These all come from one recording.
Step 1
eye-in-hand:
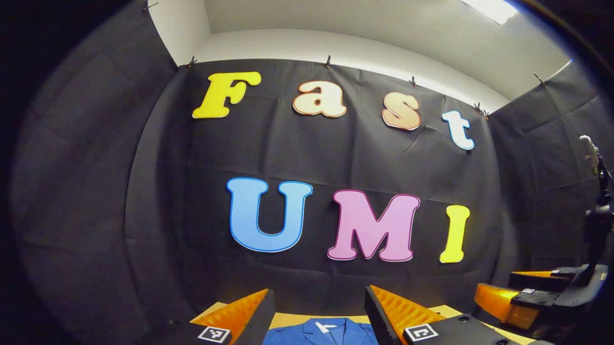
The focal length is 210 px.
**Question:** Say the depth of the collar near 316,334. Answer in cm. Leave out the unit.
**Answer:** 50.1

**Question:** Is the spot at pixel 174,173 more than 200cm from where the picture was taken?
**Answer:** No

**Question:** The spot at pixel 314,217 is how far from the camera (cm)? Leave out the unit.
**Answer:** 75.5

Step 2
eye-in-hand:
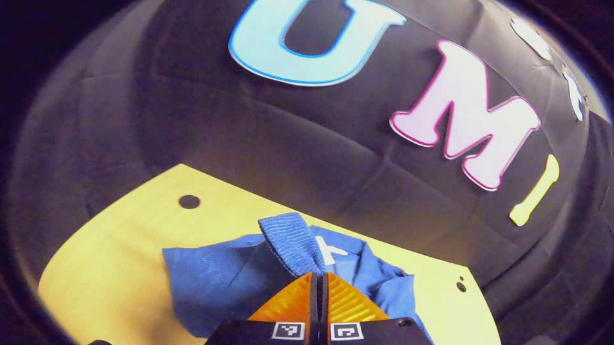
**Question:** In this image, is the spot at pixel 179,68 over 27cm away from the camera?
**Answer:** Yes

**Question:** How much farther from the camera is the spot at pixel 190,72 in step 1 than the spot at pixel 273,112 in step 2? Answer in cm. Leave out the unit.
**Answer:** 53.1

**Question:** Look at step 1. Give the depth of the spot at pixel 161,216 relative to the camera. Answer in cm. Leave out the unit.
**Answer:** 73.0

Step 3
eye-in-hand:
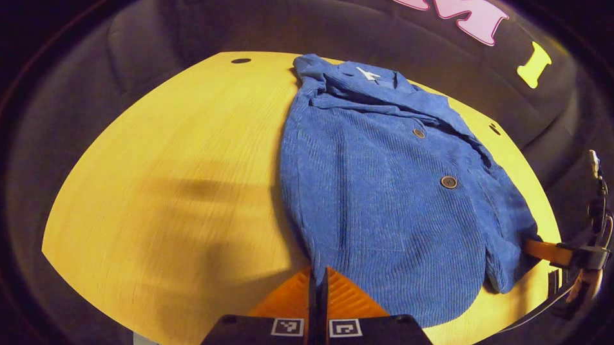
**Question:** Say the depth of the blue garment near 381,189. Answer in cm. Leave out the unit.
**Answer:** 19.9

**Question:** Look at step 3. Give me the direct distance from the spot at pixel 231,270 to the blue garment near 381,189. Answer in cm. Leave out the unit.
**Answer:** 16.4

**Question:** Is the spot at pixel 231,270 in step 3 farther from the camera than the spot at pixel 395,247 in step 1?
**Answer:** No

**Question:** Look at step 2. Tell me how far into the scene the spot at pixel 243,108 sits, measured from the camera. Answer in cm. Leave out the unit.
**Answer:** 40.1

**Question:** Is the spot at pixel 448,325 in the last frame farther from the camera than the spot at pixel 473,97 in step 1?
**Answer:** No

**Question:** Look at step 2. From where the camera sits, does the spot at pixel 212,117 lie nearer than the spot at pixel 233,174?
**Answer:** Yes

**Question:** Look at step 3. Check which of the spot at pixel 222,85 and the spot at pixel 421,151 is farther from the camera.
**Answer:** spot at pixel 222,85

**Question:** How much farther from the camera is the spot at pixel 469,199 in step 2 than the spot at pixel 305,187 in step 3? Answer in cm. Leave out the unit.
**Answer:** 20.9

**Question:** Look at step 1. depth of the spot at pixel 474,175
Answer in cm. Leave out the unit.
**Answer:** 78.6

